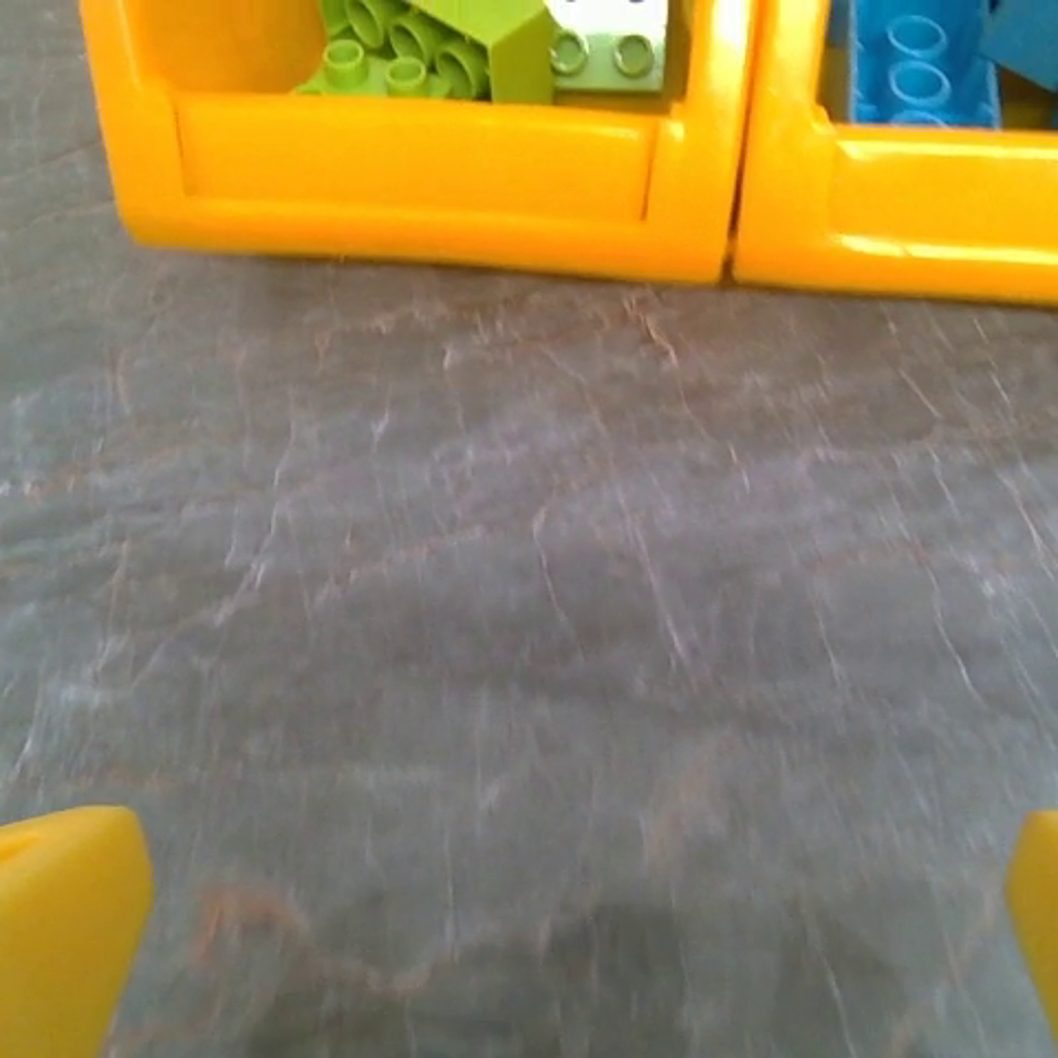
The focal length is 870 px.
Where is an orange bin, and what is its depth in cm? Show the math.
Location: (228, 164)
Edge pixels: (106, 139), (741, 139)
Size in the image = 741 - 106 = 635 px
Physical size ≈ 11.9 cm
Distance from the camera = focal length · physical size / size in the image = 870 · 11.9 / 635 = 16.3 cm
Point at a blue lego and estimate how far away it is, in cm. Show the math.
Location: (922, 71)
Edge pixels: (851, 63), (988, 63)
Size in the image = 988 - 851 = 137 px
Physical size ≈ 2.9 cm
Distance from the camera = focal length · physical size / size in the image = 870 · 2.9 / 137 = 18.4 cm
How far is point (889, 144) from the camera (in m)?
0.152
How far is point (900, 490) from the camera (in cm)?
17.3
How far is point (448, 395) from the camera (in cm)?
18.6
